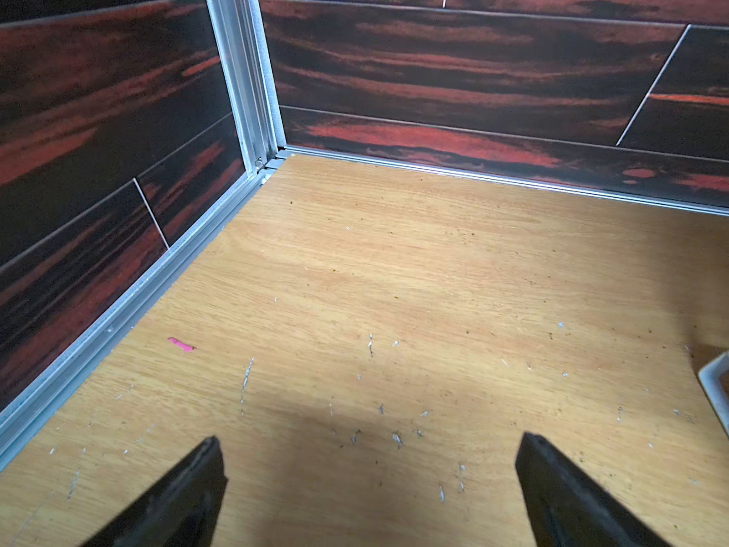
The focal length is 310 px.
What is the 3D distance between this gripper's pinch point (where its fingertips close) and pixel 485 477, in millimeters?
108

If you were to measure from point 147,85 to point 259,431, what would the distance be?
305 mm

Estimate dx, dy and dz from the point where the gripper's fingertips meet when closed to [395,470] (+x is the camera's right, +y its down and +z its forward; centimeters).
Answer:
(1.6, 4.9, 7.1)

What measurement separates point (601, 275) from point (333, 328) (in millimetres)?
242

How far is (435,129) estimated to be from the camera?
0.390m

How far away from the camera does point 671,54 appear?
289mm

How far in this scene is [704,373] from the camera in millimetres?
201

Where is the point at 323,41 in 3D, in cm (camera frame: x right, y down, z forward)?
(-4.6, -24.8, 35.3)

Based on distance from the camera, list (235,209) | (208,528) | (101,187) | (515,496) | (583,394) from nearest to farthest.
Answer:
(208,528) → (515,496) → (583,394) → (101,187) → (235,209)

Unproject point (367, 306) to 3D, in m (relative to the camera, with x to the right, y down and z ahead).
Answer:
(0.003, 0.025, 0.243)

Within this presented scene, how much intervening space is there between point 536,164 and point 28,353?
53.2 cm

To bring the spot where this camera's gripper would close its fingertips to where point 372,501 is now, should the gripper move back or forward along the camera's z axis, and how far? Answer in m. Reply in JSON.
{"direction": "forward", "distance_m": 0.061}

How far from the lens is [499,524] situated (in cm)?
15.0

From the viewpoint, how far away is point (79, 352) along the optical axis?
0.250m

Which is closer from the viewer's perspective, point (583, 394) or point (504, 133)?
point (583, 394)

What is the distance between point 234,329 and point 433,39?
338mm

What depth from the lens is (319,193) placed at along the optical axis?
0.360 meters

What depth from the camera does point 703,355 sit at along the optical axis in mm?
217

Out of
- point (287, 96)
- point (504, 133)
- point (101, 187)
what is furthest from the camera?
point (287, 96)

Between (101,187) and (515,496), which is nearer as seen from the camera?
(515,496)

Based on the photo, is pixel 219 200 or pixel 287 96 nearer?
pixel 219 200

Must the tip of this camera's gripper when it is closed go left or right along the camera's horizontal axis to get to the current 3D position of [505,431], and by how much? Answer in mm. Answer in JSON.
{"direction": "right", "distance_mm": 83}

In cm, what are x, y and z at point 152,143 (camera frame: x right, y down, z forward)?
(-20.6, -11.8, 30.2)

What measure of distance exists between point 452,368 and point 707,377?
0.550ft

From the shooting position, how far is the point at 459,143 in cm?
39.6

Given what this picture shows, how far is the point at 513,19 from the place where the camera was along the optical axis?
0.302 metres

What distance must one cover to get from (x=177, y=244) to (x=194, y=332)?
16.1 centimetres
